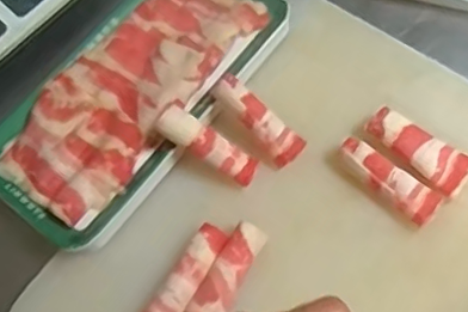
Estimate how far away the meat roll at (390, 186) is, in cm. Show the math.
Opposite edges: (339, 147), (435, 214)
Real size ≈ 7.8 cm
Size in pixels = √((435 − 339)² + (214 − 147)²) = 117 px
Focal length ≈ 670 px
Depth = focal length × real size ÷ size in pixels = 670 × 7.8 ÷ 117 = 44.7 cm
